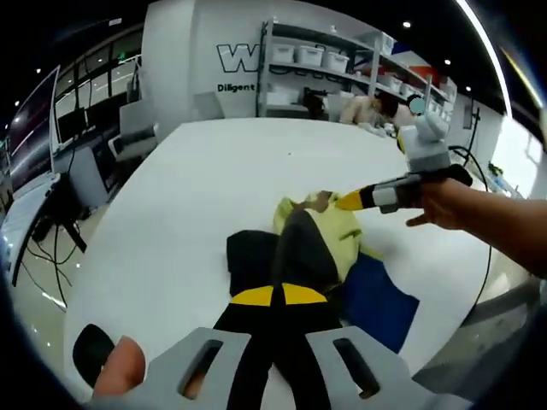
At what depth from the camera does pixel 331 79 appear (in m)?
2.272

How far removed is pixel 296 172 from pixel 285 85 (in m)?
2.429

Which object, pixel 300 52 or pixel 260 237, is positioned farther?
pixel 300 52

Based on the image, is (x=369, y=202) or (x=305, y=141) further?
(x=305, y=141)

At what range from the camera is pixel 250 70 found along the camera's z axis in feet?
6.512

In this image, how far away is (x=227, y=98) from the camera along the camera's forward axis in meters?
2.155

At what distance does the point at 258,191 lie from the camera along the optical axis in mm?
365

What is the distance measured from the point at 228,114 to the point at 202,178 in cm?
231.7

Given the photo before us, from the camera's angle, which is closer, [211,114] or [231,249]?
[231,249]

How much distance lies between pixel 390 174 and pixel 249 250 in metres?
0.513

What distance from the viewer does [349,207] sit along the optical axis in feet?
0.796

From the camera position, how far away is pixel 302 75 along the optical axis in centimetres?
217.3

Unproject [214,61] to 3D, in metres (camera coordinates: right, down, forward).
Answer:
(-0.842, -1.926, 1.771)

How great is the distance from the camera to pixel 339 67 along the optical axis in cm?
168.0

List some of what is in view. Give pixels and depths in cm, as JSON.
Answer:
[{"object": "wide white tabletop", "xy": [197, 196], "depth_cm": 34.0}]

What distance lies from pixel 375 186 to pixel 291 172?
0.246 metres

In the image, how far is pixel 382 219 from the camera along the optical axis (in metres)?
0.319

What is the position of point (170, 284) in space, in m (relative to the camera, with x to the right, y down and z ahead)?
(-0.138, 0.103, 0.188)
